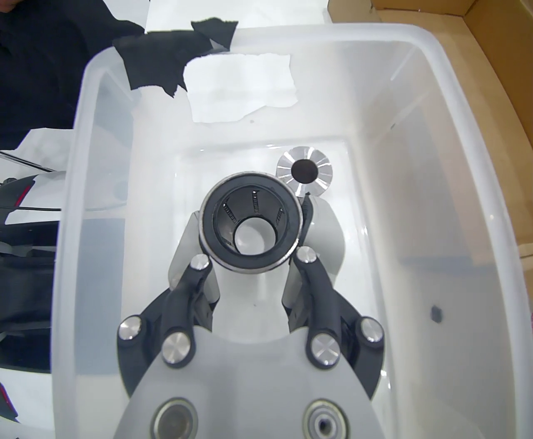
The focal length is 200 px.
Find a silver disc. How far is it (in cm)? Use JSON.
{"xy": [305, 171], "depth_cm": 13.6}
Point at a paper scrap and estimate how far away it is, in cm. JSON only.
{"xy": [239, 87], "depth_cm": 13.0}
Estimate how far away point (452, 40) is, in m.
0.219
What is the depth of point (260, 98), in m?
0.142
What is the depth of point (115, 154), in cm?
11.8
